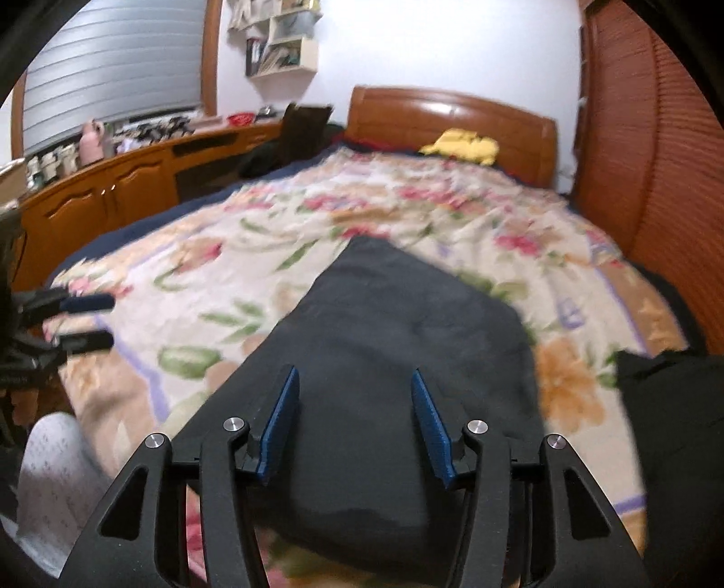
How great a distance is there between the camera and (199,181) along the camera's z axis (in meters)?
1.33

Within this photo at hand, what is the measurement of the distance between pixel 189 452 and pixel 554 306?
50.5 centimetres

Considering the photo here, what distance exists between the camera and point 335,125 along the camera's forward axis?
5.663 feet

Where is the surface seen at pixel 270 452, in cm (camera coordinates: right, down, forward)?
(-2.3, 4.2, 6.6)

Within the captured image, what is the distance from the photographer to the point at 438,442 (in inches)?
2.78

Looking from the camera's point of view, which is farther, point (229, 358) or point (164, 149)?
point (164, 149)

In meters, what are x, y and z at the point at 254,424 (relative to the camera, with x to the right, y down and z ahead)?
(-0.029, 0.037, 0.073)

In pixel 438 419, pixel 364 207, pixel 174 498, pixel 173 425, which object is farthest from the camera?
pixel 364 207

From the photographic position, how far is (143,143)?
97.1 centimetres

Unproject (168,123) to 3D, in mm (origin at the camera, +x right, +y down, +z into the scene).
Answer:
(-1132, -1080, 1154)

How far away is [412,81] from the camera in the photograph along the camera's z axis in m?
1.49

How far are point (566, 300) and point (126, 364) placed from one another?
2.259 ft

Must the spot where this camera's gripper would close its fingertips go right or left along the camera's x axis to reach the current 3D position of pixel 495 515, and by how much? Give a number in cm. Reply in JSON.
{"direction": "right", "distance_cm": 3.0}

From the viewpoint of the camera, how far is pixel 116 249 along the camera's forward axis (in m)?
0.52

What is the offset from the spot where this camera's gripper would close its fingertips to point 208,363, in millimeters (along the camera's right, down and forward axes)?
(-162, 34, 145)

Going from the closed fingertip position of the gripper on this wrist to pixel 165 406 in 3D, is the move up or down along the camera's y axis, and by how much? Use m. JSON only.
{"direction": "down", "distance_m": 0.067}

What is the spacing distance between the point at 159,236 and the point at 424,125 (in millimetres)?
1709

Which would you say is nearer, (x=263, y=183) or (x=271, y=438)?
(x=271, y=438)

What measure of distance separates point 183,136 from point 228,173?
0.41 m

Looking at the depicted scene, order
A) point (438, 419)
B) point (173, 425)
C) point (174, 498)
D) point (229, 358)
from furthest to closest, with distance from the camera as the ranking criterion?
point (229, 358), point (173, 425), point (438, 419), point (174, 498)

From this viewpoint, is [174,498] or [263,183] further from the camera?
[263,183]

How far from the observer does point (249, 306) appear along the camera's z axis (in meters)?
0.37

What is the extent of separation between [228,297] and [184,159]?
127.6cm

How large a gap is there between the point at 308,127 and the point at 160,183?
87.2 cm

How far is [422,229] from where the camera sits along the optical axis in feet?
1.96

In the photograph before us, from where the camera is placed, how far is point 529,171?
141.2 centimetres

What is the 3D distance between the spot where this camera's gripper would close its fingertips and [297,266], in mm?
364
